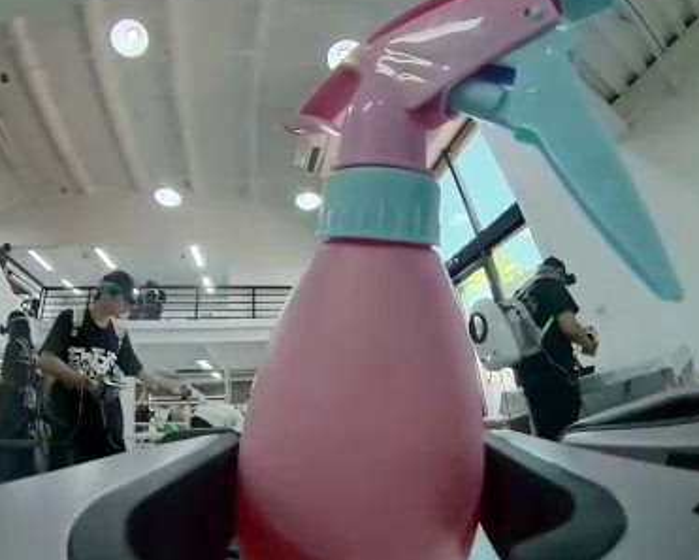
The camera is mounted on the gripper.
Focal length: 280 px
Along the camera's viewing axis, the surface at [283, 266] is 648 cm out.
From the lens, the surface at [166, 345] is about 511 cm away.
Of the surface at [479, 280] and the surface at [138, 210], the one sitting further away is the surface at [138, 210].
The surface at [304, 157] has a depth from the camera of 477 cm.
